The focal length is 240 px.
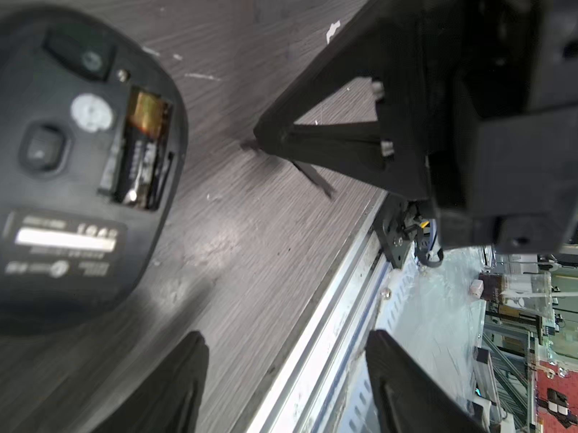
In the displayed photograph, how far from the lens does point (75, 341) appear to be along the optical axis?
0.092 m

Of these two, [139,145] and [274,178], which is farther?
[274,178]

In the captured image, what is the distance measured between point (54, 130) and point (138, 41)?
66 millimetres

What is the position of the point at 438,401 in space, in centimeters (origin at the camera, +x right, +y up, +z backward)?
(3.8, -4.4, -6.3)

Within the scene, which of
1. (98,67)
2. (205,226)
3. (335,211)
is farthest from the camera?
(335,211)

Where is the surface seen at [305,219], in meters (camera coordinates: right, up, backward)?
(0.013, -0.002, -0.185)

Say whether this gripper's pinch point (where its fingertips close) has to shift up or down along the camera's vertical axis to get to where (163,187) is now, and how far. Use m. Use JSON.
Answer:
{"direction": "up", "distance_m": 0.058}

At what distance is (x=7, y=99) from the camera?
0.058 m

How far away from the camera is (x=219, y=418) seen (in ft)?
0.440

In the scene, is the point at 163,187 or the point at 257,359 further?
the point at 257,359

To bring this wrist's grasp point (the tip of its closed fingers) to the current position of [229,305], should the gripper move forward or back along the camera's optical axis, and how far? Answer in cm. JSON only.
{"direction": "forward", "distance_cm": 4.2}

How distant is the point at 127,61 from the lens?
3.03 inches

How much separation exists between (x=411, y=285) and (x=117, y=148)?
1.112 feet

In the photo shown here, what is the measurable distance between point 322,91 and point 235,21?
0.329 feet

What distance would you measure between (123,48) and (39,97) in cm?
3.0

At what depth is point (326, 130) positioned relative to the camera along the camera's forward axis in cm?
11.0

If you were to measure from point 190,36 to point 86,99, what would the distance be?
0.254 ft

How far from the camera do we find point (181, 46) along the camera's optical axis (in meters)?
0.119

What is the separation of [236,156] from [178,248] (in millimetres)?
58

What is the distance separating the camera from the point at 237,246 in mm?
142

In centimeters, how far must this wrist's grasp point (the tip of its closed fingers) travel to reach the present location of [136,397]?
5.0

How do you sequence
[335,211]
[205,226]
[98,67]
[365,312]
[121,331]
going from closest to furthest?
1. [98,67]
2. [121,331]
3. [205,226]
4. [335,211]
5. [365,312]

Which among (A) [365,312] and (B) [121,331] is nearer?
(B) [121,331]

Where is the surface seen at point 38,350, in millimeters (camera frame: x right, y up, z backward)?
(-89, -44, -85)

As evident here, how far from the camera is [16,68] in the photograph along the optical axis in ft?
0.193

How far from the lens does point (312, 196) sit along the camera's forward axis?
0.191 metres

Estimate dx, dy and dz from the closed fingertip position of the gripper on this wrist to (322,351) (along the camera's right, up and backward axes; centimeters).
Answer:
(2.9, -5.2, -9.8)
